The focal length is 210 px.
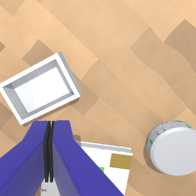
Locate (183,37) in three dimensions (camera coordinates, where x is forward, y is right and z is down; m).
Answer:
(0.321, 0.124, -0.088)

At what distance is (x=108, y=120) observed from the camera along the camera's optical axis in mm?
353

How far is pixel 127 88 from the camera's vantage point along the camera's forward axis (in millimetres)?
339

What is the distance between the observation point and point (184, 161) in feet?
1.107

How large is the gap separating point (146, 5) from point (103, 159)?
24.9 centimetres

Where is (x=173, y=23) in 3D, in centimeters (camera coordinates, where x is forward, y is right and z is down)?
(31.5, 10.8, -10.8)

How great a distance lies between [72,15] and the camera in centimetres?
30.6

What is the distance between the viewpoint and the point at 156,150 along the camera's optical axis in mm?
331

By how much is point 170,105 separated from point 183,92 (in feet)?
0.091

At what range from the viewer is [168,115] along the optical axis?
0.353 m

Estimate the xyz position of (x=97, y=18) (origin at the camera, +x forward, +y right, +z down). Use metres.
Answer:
(0.309, -0.002, -0.118)

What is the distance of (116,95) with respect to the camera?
0.342 meters

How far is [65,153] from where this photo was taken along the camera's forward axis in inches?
3.65

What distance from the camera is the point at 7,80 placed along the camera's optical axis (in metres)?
0.293
